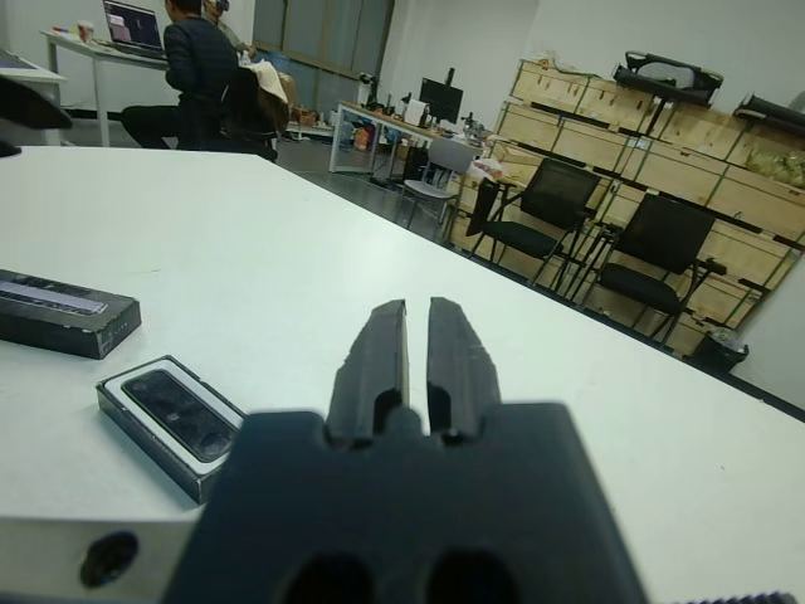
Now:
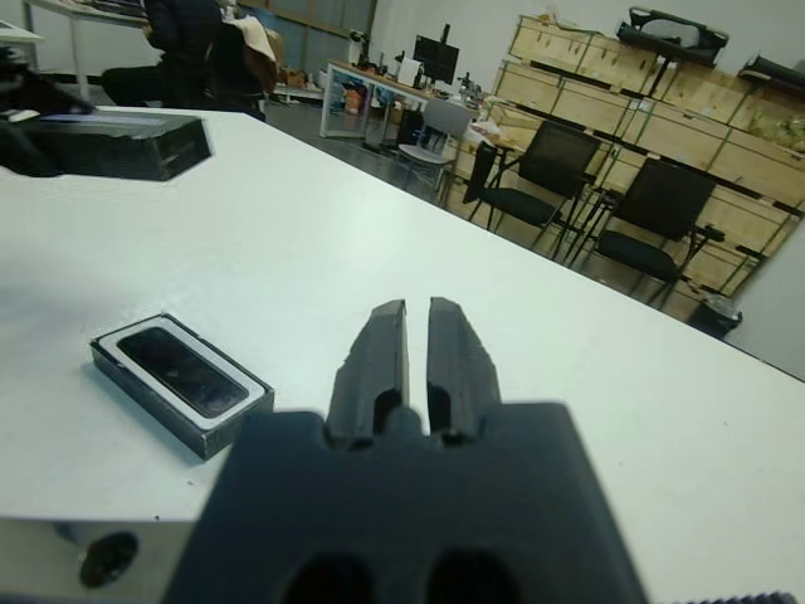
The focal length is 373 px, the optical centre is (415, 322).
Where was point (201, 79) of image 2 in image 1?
[217, 119]
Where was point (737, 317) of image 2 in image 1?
[743, 350]
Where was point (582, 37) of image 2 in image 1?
[581, 79]
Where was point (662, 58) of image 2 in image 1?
[658, 99]
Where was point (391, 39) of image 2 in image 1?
[399, 82]
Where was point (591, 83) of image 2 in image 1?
[590, 122]
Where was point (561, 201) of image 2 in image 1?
[563, 235]
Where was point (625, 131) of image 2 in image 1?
[624, 168]
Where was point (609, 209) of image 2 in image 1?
[610, 242]
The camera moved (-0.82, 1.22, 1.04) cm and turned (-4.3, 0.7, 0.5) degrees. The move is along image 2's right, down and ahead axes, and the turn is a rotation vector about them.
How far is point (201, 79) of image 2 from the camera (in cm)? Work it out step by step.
In image 1: (217, 119)
Lens distortion: small
Without the rotation = (217, 119) rotated by (4.3, -0.7, -0.5) degrees = (200, 81)
Shift in y = 81 - 79 = 2 px, too small to triangulate
Depth ≈ 191.0 cm
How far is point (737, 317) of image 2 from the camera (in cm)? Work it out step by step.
In image 1: (743, 350)
Lens distortion: small
Without the rotation = (743, 350) rotated by (4.3, -0.7, -0.5) degrees = (734, 319)
Shift in x = 734 - 737 = -3 px, too small to triangulate
Depth ≈ 216.2 cm
